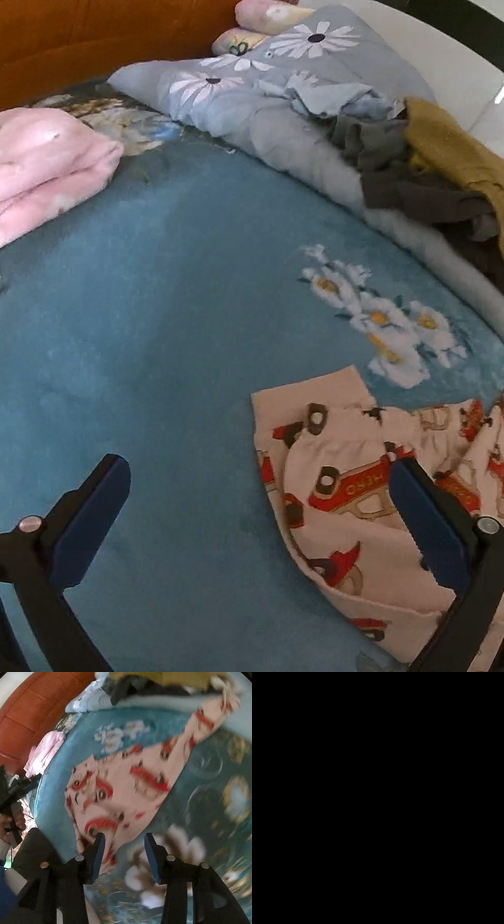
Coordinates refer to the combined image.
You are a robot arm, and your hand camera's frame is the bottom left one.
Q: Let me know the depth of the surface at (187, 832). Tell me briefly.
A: In this image, the depth of the surface at (187, 832) is roughly 18 cm.
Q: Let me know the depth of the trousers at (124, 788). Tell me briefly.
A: In this image, the depth of the trousers at (124, 788) is roughly 26 cm.
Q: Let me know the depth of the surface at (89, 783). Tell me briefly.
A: In this image, the depth of the surface at (89, 783) is roughly 31 cm.
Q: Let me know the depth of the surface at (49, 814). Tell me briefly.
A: In this image, the depth of the surface at (49, 814) is roughly 41 cm.
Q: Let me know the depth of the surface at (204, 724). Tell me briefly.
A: In this image, the depth of the surface at (204, 724) is roughly 21 cm.
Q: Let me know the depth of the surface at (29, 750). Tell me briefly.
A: In this image, the depth of the surface at (29, 750) is roughly 73 cm.
